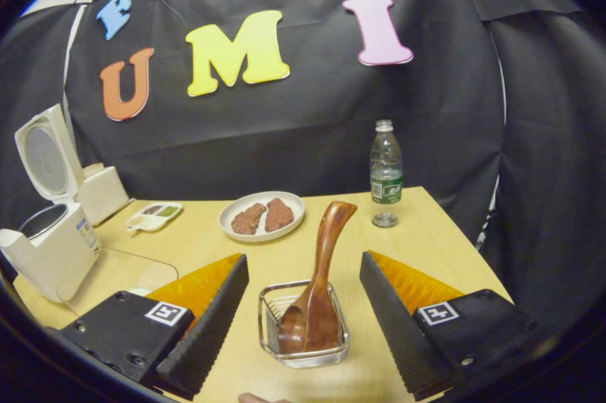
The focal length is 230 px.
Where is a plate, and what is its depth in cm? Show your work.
Location: (261, 198)
Edges: (220, 224), (304, 209)
Size in the image = √((304 - 220)² + (224 - 209)²) = 85 px
Actual size ≈ 20.2 cm
Depth = focal length · actual size / size in the image = 230 · 20.2 / 85 = 54.7 cm
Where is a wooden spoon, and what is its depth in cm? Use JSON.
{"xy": [309, 308], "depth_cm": 16.6}
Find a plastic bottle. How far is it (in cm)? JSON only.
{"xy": [384, 148], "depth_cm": 39.2}
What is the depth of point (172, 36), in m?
0.628
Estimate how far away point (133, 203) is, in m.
0.704
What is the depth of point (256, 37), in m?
0.634
